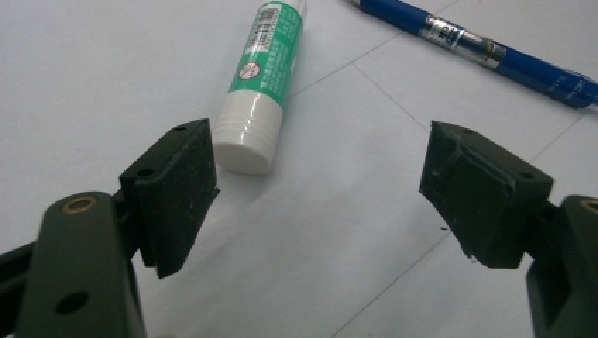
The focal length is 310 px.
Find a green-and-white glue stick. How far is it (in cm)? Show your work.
Position in the image: (260, 80)
Edges: (233, 78), (288, 90)
Size in pixels = sqrt((288 - 233)^2 + (90 - 78)^2) = 56 px
Real size ≈ 2.4 cm
Distance from the camera = focal length * real size / size in pixels = 310 * 2.4 / 56 = 13.3 cm
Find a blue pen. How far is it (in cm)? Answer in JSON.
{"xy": [480, 49], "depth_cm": 15.4}
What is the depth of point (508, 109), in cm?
14.6
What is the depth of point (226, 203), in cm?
12.7
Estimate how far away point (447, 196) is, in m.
0.093
